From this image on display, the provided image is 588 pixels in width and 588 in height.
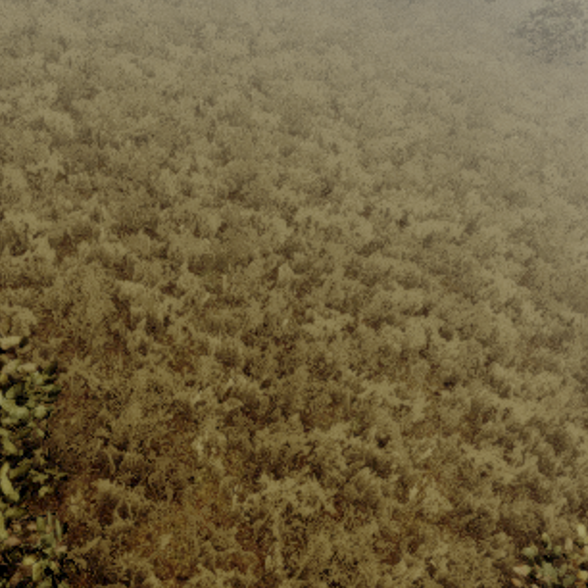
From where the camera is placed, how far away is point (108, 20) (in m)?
12.9

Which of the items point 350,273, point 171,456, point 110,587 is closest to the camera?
point 110,587

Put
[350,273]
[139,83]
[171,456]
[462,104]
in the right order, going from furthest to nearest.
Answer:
[462,104], [139,83], [350,273], [171,456]

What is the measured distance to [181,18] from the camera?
14790 millimetres

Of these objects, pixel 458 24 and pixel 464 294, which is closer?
pixel 464 294

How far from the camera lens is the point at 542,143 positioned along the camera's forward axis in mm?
14423

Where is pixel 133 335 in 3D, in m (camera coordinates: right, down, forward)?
(-1.94, 0.46, 7.35)

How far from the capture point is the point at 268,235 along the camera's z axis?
9.27m

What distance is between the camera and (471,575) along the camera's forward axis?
625 centimetres

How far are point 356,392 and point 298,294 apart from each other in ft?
5.90

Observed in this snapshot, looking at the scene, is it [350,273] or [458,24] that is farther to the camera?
[458,24]

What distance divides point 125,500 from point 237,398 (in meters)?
1.79

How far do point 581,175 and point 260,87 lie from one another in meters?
7.29

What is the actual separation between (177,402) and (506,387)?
4.44 meters

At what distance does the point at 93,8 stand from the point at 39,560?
1245 cm

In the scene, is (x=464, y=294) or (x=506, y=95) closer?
(x=464, y=294)

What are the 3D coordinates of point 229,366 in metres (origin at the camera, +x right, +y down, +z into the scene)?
(-0.83, 0.85, 7.80)

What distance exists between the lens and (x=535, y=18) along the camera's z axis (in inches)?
746

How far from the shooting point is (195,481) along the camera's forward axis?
6629 mm

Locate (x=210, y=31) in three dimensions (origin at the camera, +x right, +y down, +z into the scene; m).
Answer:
(-2.07, -6.49, 14.35)

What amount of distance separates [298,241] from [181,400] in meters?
3.68

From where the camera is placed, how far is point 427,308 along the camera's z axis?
9.64 meters

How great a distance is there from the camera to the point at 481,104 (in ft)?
48.9
